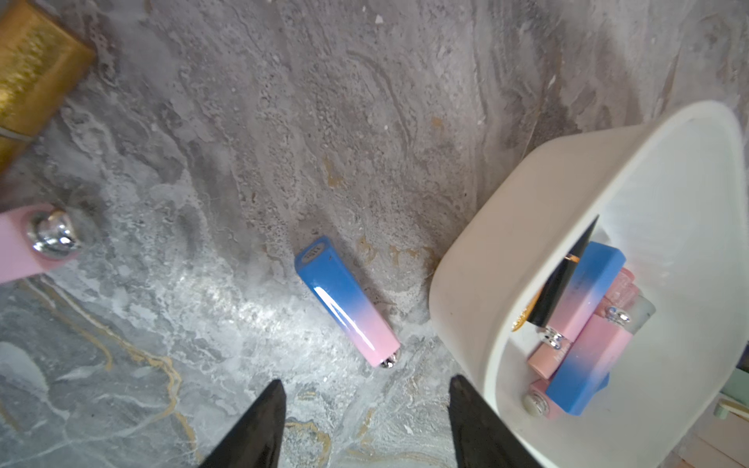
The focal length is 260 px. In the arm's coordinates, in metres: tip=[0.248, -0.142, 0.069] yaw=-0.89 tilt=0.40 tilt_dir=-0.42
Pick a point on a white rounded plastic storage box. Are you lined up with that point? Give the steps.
White rounded plastic storage box: pixel (656, 176)
Going straight down, the gripper lands at: (341, 328)
Offset right in the image ≈ 0.183 m
Offset up in the image ≈ 0.064 m
Image right, in the arm's axes = (cos(yaw), sin(yaw)) = (cos(-0.89), sin(-0.89)) = (0.629, -0.777)
Image up, in the arm's axes = (-sin(yaw), cos(yaw)) = (0.777, 0.629)
Move = offset right × image right + offset up × image up = 0.183 × (0.629, -0.777) + 0.064 × (0.777, 0.629) = (0.165, -0.102) m
New position = tip + move = (0.248, -0.142) + (0.165, -0.102) = (0.413, -0.244) m
Distance to move = √(0.165² + (-0.102)²) = 0.194 m
Lined up (within 0.02 m)? 0.194 ≥ 0.02, so no
